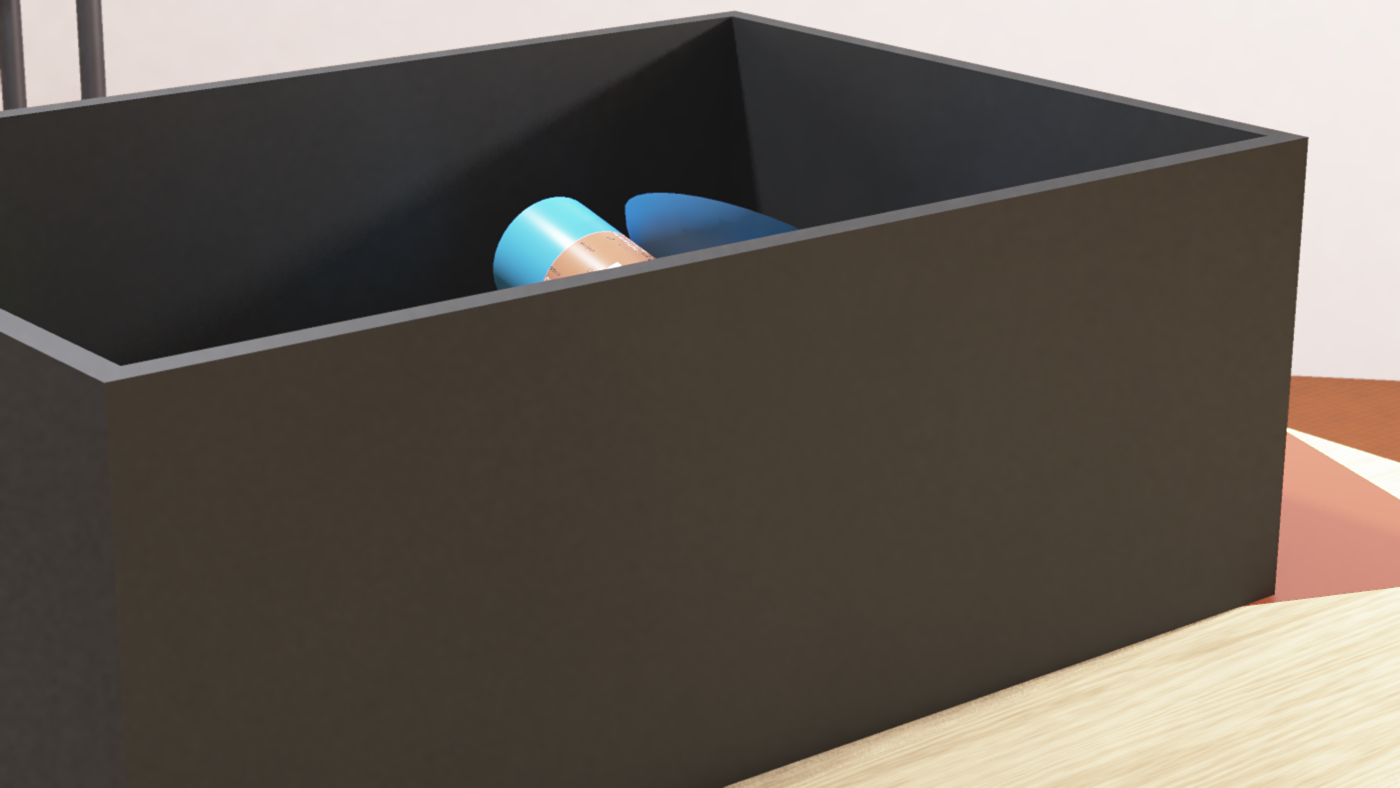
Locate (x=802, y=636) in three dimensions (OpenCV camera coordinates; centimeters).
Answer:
(4.1, 9.8, 115.9)

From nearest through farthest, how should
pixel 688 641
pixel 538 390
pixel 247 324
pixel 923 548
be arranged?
pixel 538 390
pixel 688 641
pixel 923 548
pixel 247 324

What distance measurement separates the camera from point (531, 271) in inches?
54.05

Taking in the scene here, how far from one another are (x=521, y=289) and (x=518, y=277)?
13.64 inches

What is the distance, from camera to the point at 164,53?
15.867 ft

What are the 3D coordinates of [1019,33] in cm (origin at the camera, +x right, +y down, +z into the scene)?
(51.4, -58.0, 463.0)

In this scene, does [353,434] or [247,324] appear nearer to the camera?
[353,434]

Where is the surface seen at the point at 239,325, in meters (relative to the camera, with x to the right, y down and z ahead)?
(-0.226, -0.034, 1.412)

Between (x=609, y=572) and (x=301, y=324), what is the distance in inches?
15.79

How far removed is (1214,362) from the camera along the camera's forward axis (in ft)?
4.215

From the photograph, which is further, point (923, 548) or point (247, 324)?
point (247, 324)

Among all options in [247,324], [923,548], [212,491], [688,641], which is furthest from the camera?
[247,324]

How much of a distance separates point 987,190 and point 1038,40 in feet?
10.669

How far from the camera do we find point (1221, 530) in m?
1.317

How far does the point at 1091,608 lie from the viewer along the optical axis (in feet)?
4.171

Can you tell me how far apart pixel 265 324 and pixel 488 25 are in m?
3.376

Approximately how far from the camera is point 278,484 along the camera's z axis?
97.8 cm

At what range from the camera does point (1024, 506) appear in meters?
1.226

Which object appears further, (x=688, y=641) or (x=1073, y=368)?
(x=1073, y=368)

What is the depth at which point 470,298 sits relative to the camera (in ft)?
3.359

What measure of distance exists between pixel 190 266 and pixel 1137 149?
17.93 inches

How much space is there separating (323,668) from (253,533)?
0.062 m

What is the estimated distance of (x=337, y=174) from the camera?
142.7 cm
